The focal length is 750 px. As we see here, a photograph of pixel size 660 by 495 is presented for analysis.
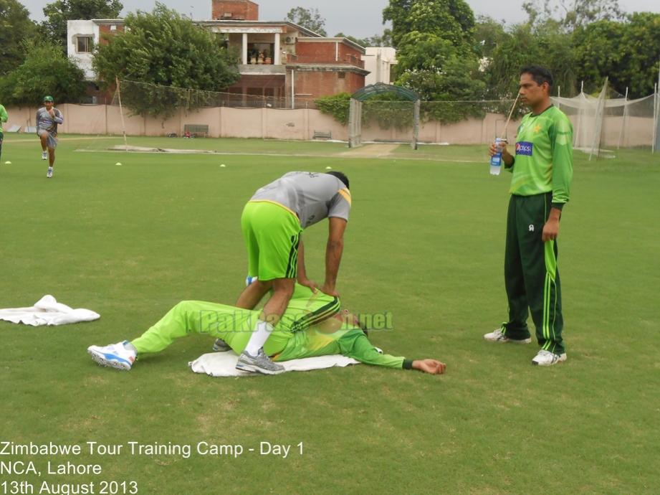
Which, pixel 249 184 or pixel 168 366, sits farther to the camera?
pixel 249 184

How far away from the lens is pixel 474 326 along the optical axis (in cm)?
698

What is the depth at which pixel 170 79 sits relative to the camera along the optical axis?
53375 mm

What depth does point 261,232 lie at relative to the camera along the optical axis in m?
5.39

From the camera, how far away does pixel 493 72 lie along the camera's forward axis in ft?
183

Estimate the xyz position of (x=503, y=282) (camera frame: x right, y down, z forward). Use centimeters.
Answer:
(203, 41, 877)

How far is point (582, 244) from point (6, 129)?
50.2 metres

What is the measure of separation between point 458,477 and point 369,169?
20.9m

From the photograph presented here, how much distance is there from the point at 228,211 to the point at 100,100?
48.8m

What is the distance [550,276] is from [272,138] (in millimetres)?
45485

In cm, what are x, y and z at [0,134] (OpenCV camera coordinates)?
(-833, -285, 1897)

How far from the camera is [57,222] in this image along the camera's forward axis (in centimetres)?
1210

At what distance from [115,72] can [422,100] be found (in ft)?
70.8

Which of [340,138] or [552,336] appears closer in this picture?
[552,336]

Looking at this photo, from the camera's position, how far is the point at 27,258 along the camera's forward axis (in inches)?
366

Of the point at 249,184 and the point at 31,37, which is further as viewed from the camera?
the point at 31,37

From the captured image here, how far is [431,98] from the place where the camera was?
53.8m

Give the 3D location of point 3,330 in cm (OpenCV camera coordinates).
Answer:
(-275, 70, 634)

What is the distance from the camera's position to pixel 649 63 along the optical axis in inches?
2052

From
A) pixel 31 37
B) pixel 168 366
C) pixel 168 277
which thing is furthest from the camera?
pixel 31 37

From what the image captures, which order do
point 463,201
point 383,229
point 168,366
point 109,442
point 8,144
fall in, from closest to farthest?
point 109,442, point 168,366, point 383,229, point 463,201, point 8,144

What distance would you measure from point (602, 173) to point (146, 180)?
1443 cm

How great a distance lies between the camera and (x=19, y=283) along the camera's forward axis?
807 cm
